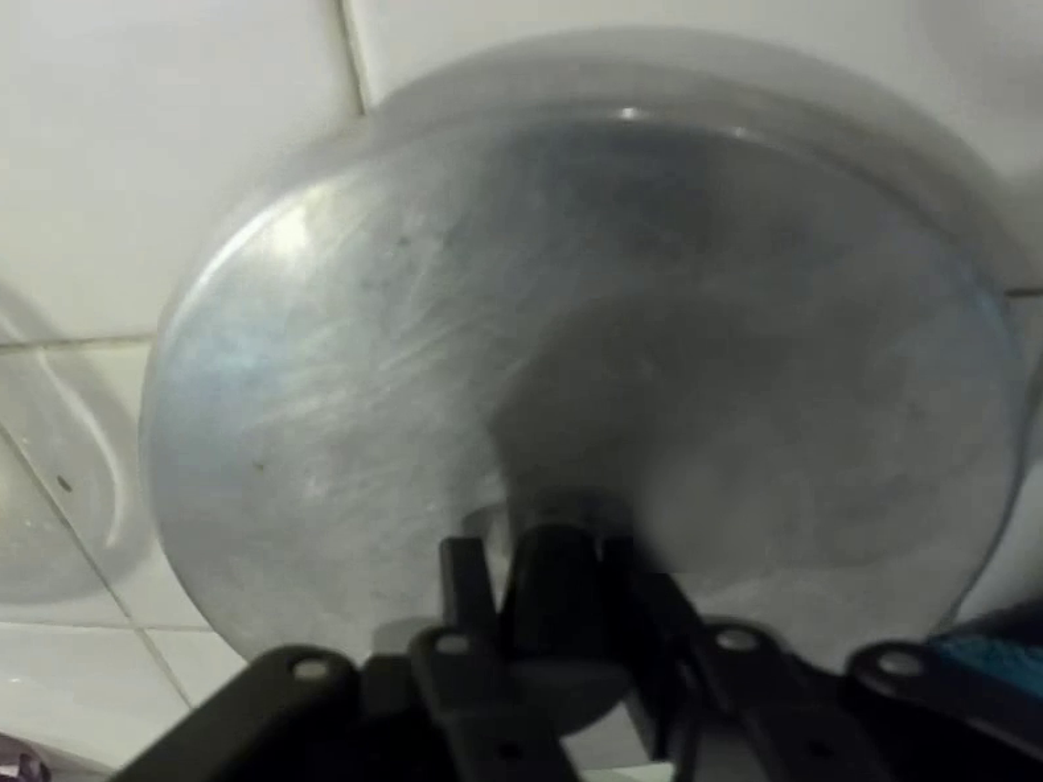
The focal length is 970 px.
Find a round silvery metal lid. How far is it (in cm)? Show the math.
Position in the image: (588, 299)
Edges: (153, 360), (1022, 374)
Size in the image = sqrt((1022 - 153)^2 + (374 - 360)^2) = 869 px
Real size ≈ 13.9 cm
Depth = focal length * real size / size in the image = 970 * 13.9 / 869 = 15.5 cm
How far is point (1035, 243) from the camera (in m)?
0.154
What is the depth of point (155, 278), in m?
0.195
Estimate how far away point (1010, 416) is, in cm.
15.2
